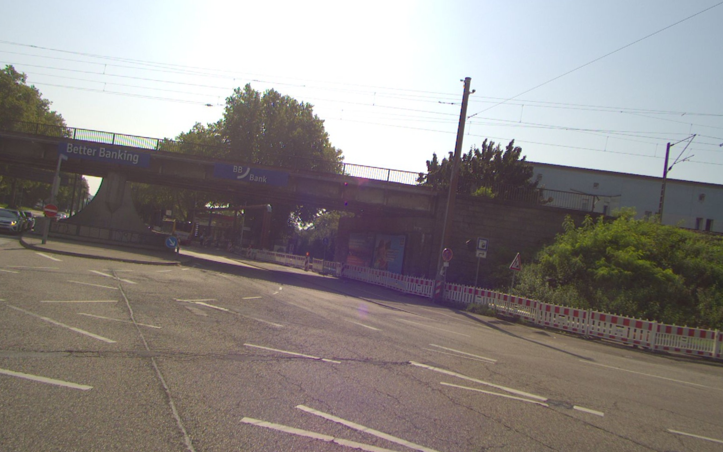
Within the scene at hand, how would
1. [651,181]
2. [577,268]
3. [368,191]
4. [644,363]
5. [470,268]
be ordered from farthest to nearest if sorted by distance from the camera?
[651,181] → [368,191] → [470,268] → [577,268] → [644,363]

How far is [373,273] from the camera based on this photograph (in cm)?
3046

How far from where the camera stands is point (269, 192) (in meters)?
32.6

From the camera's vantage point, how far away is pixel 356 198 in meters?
30.4

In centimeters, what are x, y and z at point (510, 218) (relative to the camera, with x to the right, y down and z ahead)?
(913, -41, 2848)

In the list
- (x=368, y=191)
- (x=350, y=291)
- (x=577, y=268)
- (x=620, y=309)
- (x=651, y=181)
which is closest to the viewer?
(x=620, y=309)

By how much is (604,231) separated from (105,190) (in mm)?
31213

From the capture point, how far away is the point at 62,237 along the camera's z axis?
26941 mm

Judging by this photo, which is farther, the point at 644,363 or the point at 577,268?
the point at 577,268

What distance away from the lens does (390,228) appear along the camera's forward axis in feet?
105

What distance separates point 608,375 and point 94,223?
3157 cm

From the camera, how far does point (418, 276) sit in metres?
29.0

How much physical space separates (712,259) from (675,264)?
3790 millimetres

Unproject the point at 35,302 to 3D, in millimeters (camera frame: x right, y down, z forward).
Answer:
(-5820, 1310, 7899)

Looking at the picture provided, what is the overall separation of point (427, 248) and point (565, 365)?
18.5m

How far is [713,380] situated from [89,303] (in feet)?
51.2

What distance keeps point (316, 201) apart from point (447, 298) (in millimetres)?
13776

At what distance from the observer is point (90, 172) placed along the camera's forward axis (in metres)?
38.2

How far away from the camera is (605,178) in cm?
5394

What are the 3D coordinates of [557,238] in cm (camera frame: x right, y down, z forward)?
(1117, 74, 2660)

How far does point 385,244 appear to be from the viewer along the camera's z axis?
31.9m

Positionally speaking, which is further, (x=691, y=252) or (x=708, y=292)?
(x=691, y=252)

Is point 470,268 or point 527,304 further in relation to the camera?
point 470,268
